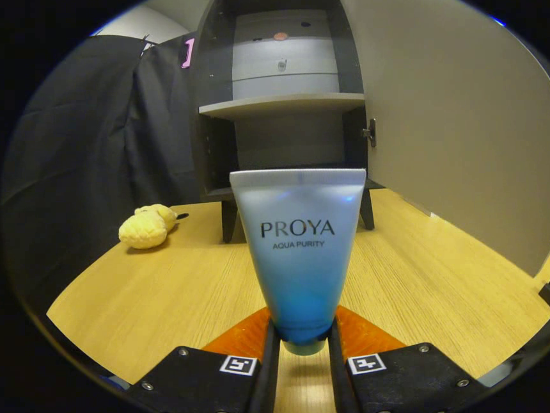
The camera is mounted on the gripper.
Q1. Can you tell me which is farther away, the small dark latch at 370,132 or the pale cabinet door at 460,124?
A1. small dark latch

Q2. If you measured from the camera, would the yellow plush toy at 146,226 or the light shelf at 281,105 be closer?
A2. light shelf

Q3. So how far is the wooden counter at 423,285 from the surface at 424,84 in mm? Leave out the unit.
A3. 322

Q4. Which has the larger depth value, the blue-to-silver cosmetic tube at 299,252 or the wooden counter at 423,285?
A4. wooden counter

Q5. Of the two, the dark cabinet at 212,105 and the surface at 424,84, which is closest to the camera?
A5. surface at 424,84

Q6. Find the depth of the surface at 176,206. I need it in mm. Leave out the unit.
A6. 877

